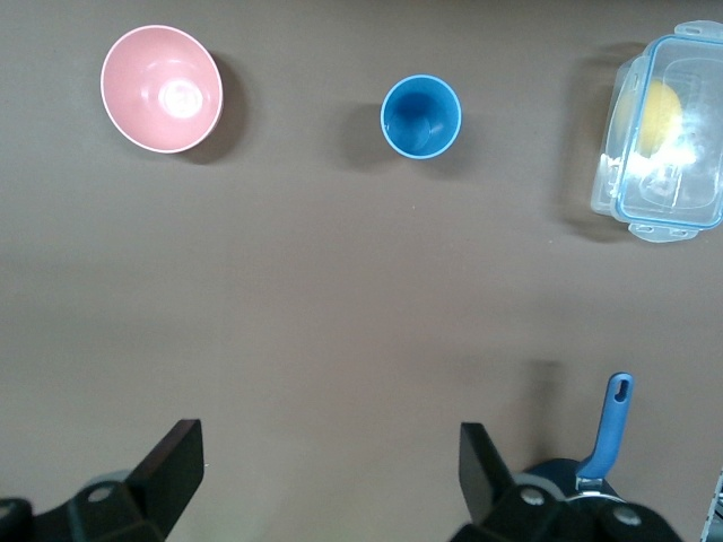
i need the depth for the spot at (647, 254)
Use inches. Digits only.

23.0

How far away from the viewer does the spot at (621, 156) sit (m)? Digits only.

0.490

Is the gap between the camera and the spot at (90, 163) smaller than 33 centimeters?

no

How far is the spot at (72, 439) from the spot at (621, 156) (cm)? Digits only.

81.5

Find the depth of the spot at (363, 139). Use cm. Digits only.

55.2

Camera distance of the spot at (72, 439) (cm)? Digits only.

62.5

